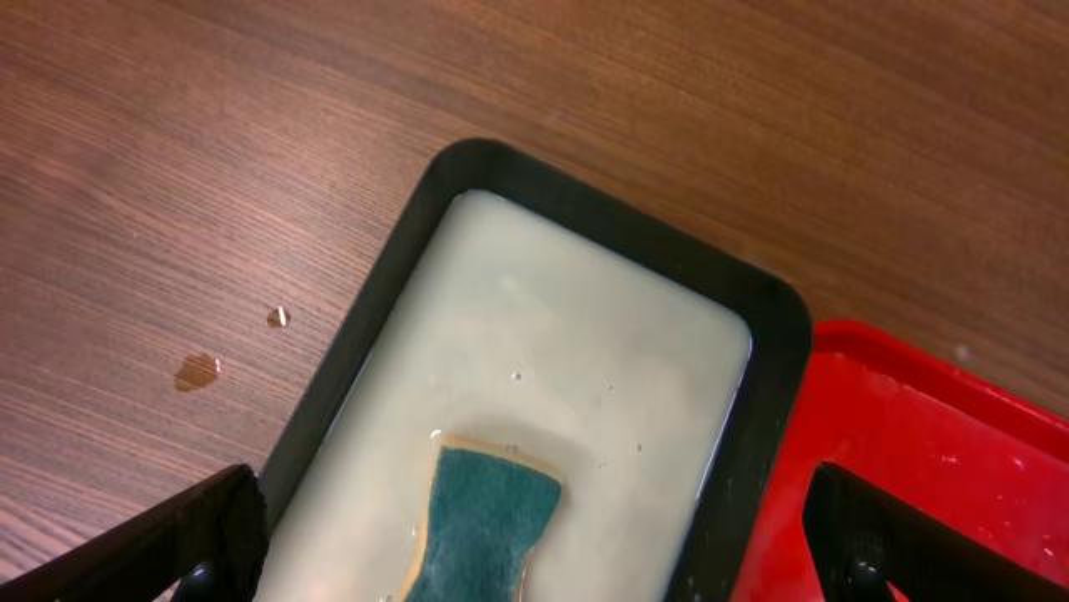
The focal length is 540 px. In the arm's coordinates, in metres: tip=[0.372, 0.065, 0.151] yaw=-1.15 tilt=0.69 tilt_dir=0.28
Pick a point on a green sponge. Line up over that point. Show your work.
Green sponge: at (495, 490)
Spot straight below the gripper: (491, 452)
Error right in the image: about 0.001 m
Error up in the image: about -0.017 m
Image right, in the arm's axes = (cos(yaw), sin(yaw)) = (cos(-1.15), sin(-1.15)) = (0.408, -0.913)
Image up, in the arm's axes = (-sin(yaw), cos(yaw)) = (0.913, 0.408)
Move = error right * image right + error up * image up = 0.001 * (0.408, -0.913) + (-0.017) * (0.913, 0.408) = (-0.015, -0.008) m
New position = tip + move = (0.372, 0.065) + (-0.015, -0.008) = (0.357, 0.057) m
Length of the move = sqrt((-0.015)^2 + (-0.008)^2) = 0.017 m
Lined up before the move (within 0.02 m)? 0.017 < 0.02, so yes
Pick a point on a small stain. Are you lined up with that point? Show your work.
Small stain: at (197, 373)
Spot straight below the gripper: (491, 452)
Error right in the image: about -0.134 m
Error up in the image: about 0.033 m
Image right, in the arm's axes = (cos(yaw), sin(yaw)) = (cos(-1.15), sin(-1.15)) = (0.408, -0.913)
Image up, in the arm's axes = (-sin(yaw), cos(yaw)) = (0.913, 0.408)
Move = error right * image right + error up * image up = -0.134 * (0.408, -0.913) + 0.033 * (0.913, 0.408) = (-0.025, 0.136) m
New position = tip + move = (0.372, 0.065) + (-0.025, 0.136) = (0.347, 0.201) m
Length of the move = sqrt((-0.025)^2 + 0.136^2) = 0.138 m
Lined up (within 0.02 m)? 0.138 >= 0.02, so no
